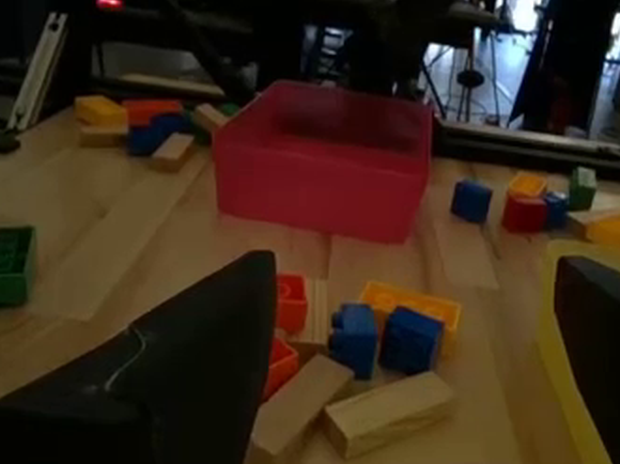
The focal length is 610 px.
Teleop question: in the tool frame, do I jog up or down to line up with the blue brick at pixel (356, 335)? down
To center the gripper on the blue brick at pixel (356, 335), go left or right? left
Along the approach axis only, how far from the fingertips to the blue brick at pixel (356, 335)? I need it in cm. 19.5 cm
